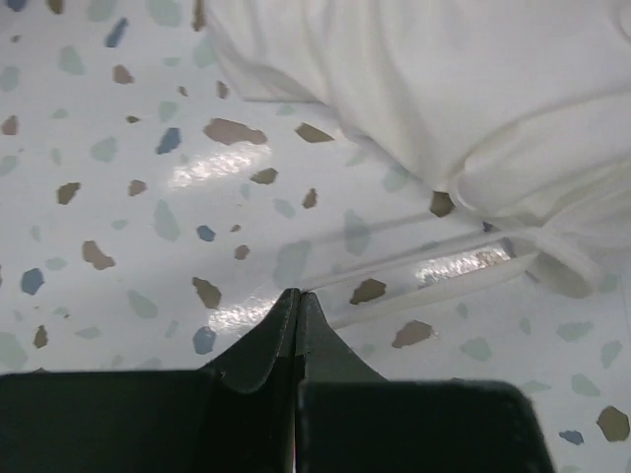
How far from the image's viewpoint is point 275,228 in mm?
192

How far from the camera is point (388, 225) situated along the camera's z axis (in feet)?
0.61

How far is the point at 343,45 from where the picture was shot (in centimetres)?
15.0

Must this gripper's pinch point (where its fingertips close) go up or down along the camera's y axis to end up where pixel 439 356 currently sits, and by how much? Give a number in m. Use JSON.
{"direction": "down", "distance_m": 0.034}

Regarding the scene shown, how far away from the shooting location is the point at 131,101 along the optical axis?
191 mm

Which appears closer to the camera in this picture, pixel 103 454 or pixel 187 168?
pixel 103 454

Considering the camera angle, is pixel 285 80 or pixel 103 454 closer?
pixel 103 454

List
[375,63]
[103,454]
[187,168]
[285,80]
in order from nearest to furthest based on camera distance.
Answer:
1. [103,454]
2. [375,63]
3. [285,80]
4. [187,168]

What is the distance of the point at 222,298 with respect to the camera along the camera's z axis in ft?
0.65

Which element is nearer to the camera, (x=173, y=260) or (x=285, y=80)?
(x=285, y=80)

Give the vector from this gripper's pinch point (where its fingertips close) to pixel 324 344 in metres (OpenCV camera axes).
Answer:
(0.009, 0.001, -0.055)

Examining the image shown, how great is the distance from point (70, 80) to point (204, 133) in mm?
75

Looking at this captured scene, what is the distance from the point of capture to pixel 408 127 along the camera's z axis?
0.520 ft

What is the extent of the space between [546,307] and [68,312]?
248mm

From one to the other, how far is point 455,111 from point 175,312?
0.17 metres

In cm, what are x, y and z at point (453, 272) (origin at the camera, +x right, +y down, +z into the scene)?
(6.4, 1.6, 18.7)

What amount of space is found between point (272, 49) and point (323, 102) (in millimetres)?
35

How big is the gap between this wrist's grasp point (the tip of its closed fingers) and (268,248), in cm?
5.3

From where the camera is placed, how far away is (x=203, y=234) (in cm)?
19.5

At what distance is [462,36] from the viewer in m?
0.14

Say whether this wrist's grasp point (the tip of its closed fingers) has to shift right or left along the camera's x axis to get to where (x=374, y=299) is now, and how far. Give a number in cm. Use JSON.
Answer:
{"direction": "right", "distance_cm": 3.4}

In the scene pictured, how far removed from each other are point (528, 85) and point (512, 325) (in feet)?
0.36

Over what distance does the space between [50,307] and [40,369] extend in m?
0.04

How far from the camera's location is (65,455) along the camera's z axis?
0.03 metres

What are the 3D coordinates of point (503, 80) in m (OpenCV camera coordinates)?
(0.067, -0.059, 0.141)

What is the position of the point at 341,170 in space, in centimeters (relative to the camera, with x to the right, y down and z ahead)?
(1.0, -3.3, 18.6)

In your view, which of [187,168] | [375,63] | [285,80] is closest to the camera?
[375,63]
